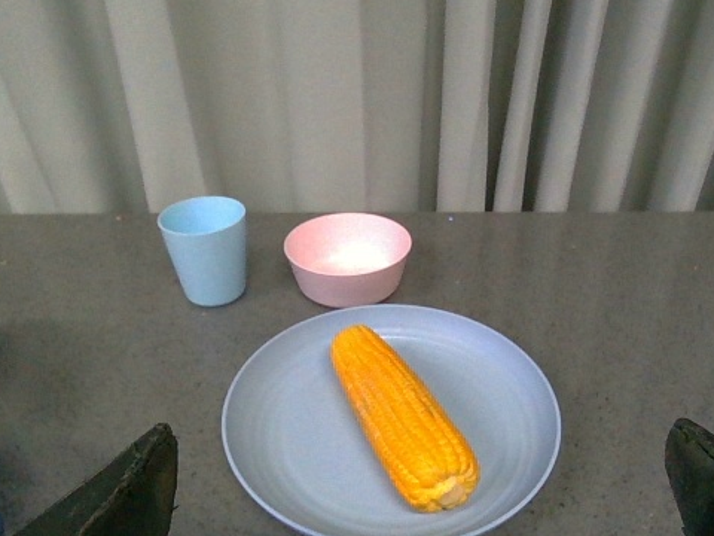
Depth of the spot at (592, 302) from the viewer?
Answer: About 22 in from the camera.
What's the distance between the spot at (255, 425) and the spot at (615, 72)?
Answer: Roughly 21 in.
Nearer to camera: the spot at (650, 515), or the spot at (521, 121)?
Answer: Pretty sure it's the spot at (650, 515).
From where the camera stands, is the spot at (255, 425) or the spot at (615, 72) closer?
Answer: The spot at (255, 425) is nearer the lens.
For my depth test, please say which of the spot at (674, 230) and the spot at (219, 340) is the farther object.
Answer: That's the spot at (674, 230).
